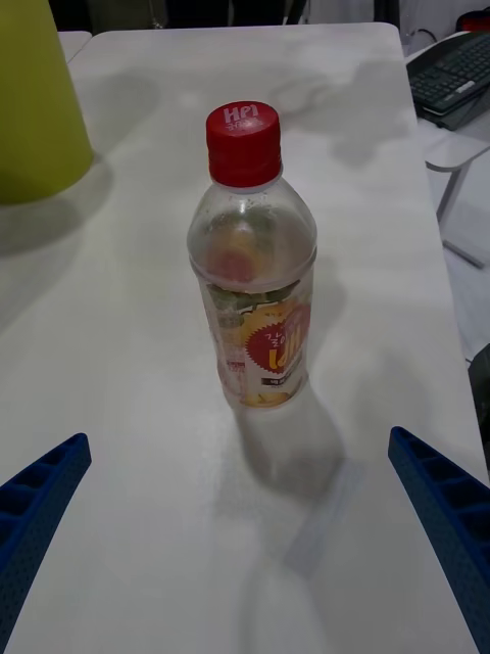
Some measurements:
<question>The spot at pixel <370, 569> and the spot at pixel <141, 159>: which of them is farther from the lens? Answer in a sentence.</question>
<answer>When the spot at pixel <370, 569> and the spot at pixel <141, 159> are compared by camera distance, the farther is the spot at pixel <141, 159>.</answer>
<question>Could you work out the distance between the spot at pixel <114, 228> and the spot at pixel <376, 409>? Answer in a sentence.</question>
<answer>The vector from the spot at pixel <114, 228> to the spot at pixel <376, 409> has a length of 33 centimetres.</answer>
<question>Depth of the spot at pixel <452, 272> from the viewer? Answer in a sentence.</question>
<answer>The estimated depth of the spot at pixel <452, 272> from the camera is 150 centimetres.</answer>
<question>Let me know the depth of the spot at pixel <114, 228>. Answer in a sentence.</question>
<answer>By my estimate, the spot at pixel <114, 228> is 45 centimetres from the camera.</answer>
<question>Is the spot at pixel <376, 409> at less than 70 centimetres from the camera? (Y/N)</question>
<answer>Y</answer>
